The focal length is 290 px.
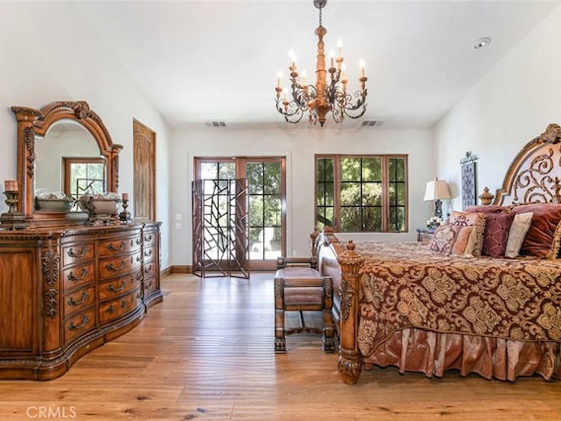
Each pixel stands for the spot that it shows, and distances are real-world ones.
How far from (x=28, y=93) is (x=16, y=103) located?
6.8 inches

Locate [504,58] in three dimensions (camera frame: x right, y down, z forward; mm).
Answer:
(2691, -1825, 3527)

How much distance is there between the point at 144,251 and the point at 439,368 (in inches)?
123

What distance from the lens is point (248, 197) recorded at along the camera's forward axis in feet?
18.1

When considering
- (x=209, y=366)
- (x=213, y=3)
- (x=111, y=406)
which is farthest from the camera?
(x=213, y=3)

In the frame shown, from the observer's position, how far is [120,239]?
2883 millimetres

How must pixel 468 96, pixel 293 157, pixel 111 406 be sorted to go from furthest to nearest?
pixel 293 157
pixel 468 96
pixel 111 406

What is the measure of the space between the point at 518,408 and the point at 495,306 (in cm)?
58

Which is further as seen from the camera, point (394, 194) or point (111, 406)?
point (394, 194)

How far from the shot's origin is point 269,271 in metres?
5.53

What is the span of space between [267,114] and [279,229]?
207 cm

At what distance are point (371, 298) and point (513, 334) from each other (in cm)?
93

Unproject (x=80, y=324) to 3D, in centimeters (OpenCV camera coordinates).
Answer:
(-163, 93, 239)

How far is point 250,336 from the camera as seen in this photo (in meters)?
2.75

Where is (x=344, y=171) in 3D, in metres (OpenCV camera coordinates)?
(1.21, -0.75, 5.54)

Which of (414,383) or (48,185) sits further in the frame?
(48,185)

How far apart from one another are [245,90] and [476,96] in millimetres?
3273

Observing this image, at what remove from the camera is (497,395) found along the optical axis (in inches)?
73.6

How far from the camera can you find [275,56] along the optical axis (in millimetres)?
3630

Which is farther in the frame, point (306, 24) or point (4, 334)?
point (306, 24)

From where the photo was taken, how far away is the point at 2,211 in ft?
7.33

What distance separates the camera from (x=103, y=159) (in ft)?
10.9

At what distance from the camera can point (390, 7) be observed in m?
2.92
